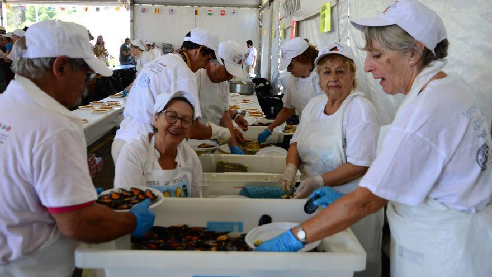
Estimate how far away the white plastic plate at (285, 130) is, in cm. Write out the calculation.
Edges: (274, 129), (295, 130)
Real size ≈ 21.9 cm
Size in pixels = √((295 - 274)² + (130 - 129)²) = 21 px
Focal length ≈ 360 px
Distance from the camera = focal length · real size / size in pixels = 360 · 21.9 / 21 = 375.4 cm
